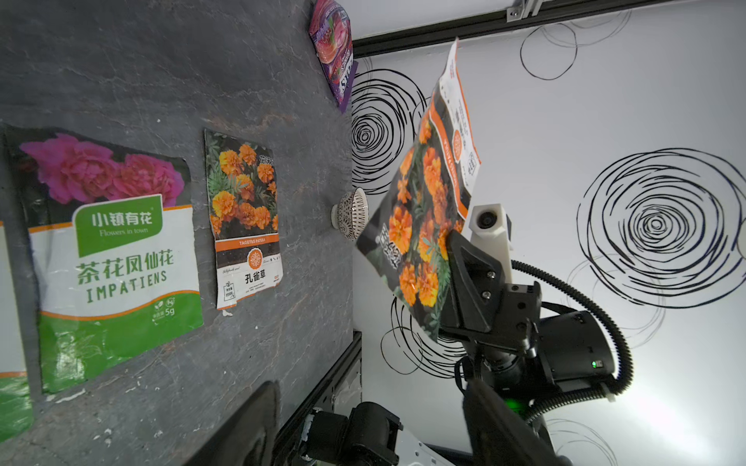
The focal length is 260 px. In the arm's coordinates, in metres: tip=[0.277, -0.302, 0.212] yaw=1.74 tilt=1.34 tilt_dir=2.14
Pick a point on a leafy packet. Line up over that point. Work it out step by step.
Leafy packet: at (423, 209)
Where the gripper would land: (17, 326)
Gap right in the picture: about 0.085 m
Gap up in the picture: about 0.059 m
Picture right, in the arm's axes = (cos(yaw), sin(yaw)) = (cos(1.74), sin(1.74)) = (-0.168, 0.986)
Picture up, in the arm's axes = (-sin(yaw), cos(yaw)) = (-0.986, -0.168)
Move = gap right * picture right + gap up * picture up = 0.085 * (-0.168, 0.986) + 0.059 * (-0.986, -0.168) = (-0.072, 0.074) m
Target = tip + move = (0.277, -0.302) + (-0.072, 0.074) = (0.205, -0.228) m
Distance to move = sqrt((-0.072)^2 + 0.074^2) = 0.103 m
Lined up before moving (within 0.02 m)? 0.103 >= 0.02, so no
